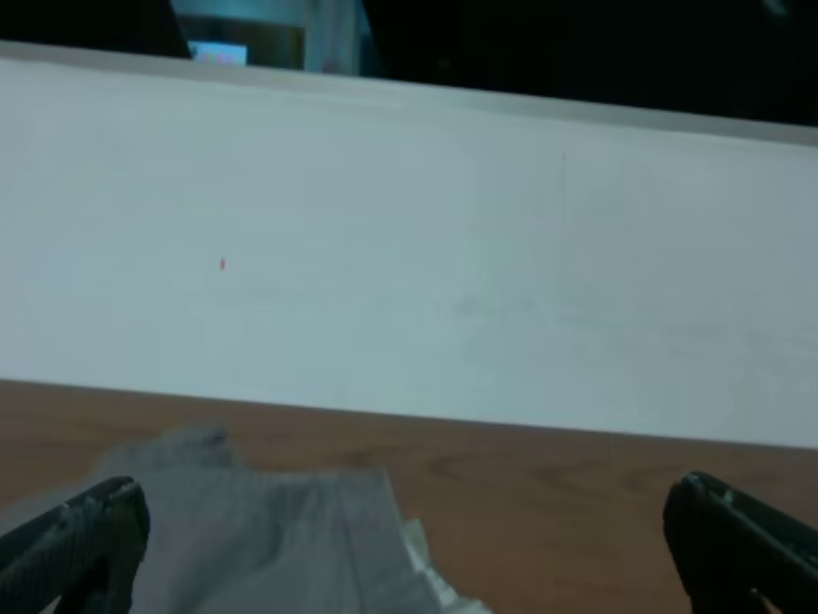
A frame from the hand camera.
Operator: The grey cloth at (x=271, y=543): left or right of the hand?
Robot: Pretty sure it's left.
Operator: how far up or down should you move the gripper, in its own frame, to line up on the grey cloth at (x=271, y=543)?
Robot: Move the gripper 22.2 centimetres down.
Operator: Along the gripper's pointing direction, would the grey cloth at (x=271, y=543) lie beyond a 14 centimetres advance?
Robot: Yes
